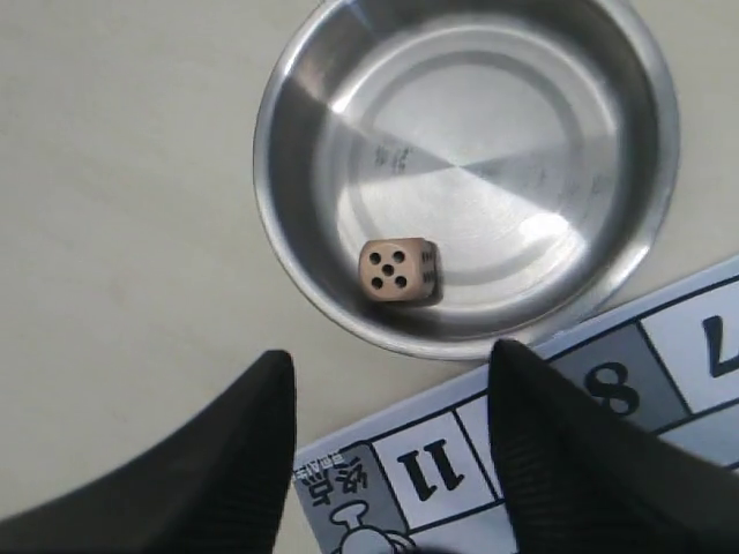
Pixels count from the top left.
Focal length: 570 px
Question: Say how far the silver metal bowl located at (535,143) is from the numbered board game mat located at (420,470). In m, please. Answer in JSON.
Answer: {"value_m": 0.166}

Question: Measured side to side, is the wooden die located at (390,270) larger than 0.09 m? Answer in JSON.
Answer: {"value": false}

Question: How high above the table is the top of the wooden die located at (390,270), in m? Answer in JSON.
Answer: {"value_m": 0.032}

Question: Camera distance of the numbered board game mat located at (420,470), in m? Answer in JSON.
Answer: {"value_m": 0.277}

